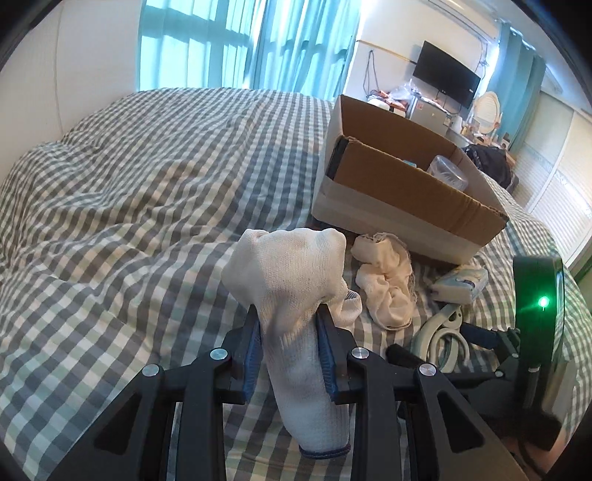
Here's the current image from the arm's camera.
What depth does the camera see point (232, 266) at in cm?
12.0 cm
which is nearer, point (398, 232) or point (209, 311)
point (209, 311)
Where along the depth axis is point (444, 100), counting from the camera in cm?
146.0 cm
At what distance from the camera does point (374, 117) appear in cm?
27.5 cm
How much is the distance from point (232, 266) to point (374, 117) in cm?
30.4 cm
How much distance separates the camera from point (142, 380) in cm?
5.6 cm
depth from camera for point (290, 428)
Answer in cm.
9.4 cm
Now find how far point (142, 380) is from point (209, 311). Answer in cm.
10.3 cm
